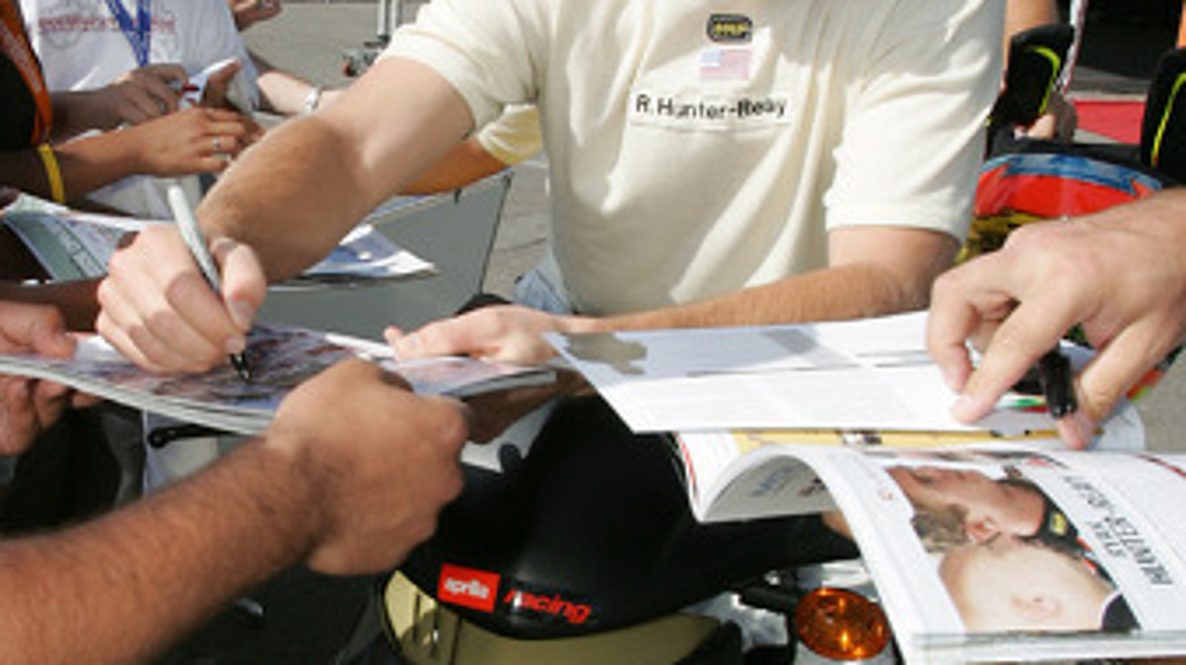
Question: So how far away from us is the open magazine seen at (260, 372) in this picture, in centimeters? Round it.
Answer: roughly 120 centimeters

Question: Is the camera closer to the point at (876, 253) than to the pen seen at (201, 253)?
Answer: no

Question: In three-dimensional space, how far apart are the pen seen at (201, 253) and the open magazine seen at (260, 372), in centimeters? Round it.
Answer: roughly 9 centimeters

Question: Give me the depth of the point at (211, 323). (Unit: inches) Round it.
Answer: roughly 47 inches

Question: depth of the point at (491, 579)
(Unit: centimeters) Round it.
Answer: roughly 124 centimeters

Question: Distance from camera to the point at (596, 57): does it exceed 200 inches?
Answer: no

